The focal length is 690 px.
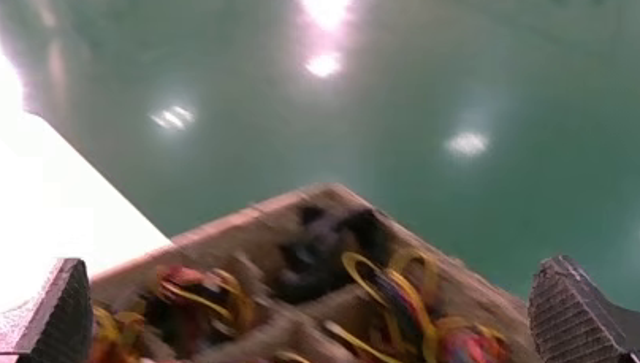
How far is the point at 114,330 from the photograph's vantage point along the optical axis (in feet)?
1.308

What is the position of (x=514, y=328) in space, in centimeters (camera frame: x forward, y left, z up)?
(43.7, -12.0, -9.3)

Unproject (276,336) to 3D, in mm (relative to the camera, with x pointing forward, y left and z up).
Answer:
(437, 29, -100)

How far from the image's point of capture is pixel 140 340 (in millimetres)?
418

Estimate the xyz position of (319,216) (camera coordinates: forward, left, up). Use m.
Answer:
(0.513, 0.002, -0.026)

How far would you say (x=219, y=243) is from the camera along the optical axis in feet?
1.591

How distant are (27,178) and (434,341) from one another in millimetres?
680

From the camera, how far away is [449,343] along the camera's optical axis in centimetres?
41.3

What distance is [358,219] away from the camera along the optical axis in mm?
489

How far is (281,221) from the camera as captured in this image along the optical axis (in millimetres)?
511

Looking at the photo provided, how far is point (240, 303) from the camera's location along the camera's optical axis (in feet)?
1.423

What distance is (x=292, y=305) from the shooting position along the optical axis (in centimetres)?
45.8

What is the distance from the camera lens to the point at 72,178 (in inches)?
36.07
